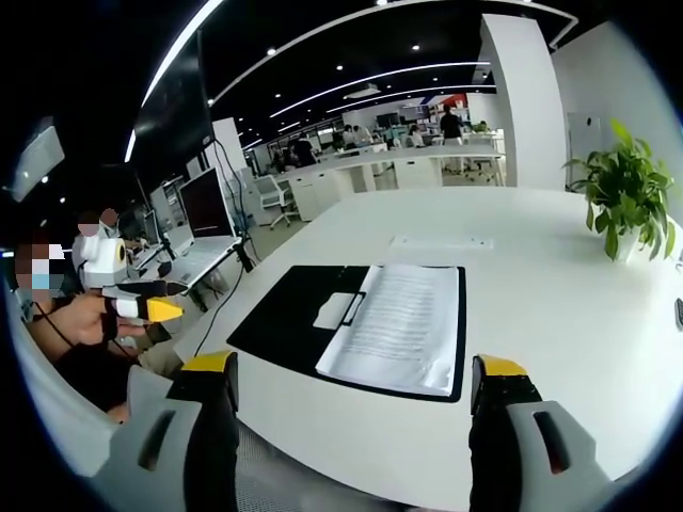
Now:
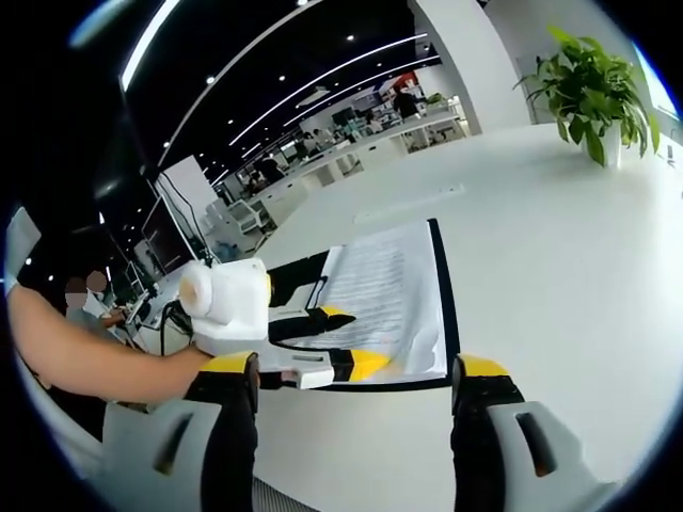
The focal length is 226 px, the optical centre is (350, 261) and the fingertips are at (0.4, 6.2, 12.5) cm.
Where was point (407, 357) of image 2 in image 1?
[427, 375]
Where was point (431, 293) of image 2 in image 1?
[451, 331]
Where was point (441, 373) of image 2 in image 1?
[448, 393]
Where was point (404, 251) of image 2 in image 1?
[436, 290]
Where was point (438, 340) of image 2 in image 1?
[451, 368]
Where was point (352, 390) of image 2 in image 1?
[377, 392]
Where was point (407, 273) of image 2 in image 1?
[434, 310]
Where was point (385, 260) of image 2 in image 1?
[418, 294]
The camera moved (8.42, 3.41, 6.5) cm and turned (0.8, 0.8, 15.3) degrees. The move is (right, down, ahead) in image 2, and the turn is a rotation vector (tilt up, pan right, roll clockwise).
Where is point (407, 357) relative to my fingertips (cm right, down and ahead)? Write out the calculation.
Match in image 1: (427, 375)
Lens distortion: too large to triangulate
Depth ≈ 20.6 cm
Right of the camera ≈ 5.7 cm
Down from the camera ≈ 9.7 cm
Offset = (right, down, depth) - fingertips = (5.7, 9.7, 20.6) - (0.4, 6.2, 12.5) = (5.3, 3.5, 8.1) cm
Would closing now pinch that exact spot? no
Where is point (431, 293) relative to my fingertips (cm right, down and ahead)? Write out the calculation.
Match in image 1: (451, 331)
Lens distortion: too large to triangulate
Depth ≈ 26.2 cm
Right of the camera ≈ 9.9 cm
Down from the camera ≈ 4.0 cm
Offset = (right, down, depth) - fingertips = (9.9, 4.0, 26.2) - (0.4, 6.2, 12.5) = (9.5, -2.2, 13.7) cm
Would closing now pinch that exact spot? no
